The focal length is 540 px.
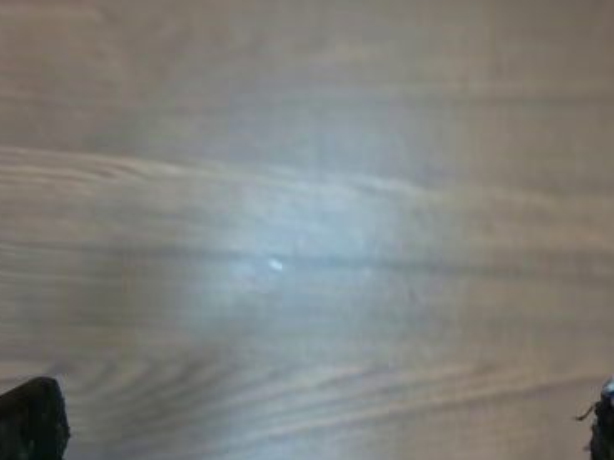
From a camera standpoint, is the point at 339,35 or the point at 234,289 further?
the point at 339,35

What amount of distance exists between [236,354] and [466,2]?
0.393 metres

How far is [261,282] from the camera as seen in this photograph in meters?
0.455

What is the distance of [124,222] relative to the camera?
44.0 centimetres

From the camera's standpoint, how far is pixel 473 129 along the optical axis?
50.4cm

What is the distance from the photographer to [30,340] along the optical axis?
42.1 cm

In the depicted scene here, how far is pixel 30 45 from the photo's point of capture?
440mm

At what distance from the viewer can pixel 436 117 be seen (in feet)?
1.633

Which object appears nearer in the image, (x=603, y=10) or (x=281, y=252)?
(x=281, y=252)

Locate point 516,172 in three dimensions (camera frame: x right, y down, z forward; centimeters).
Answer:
(20.1, -5.5, 50.8)

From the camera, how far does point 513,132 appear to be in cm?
51.1

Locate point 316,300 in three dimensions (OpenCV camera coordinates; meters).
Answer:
(0.008, 0.060, 0.462)

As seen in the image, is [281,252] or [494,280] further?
[494,280]

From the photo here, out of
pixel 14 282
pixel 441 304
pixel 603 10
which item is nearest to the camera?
pixel 14 282

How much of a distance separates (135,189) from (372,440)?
0.288m

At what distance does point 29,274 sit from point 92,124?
0.126 meters

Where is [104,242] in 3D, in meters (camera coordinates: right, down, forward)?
(-0.159, 0.010, 0.436)

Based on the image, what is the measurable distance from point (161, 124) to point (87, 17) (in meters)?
0.106

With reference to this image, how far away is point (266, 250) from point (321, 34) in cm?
20.1

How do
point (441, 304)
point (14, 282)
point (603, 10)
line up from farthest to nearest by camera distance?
point (603, 10)
point (441, 304)
point (14, 282)

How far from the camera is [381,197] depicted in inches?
18.93

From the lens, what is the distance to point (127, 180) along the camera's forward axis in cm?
44.4

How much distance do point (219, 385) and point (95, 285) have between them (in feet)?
0.410
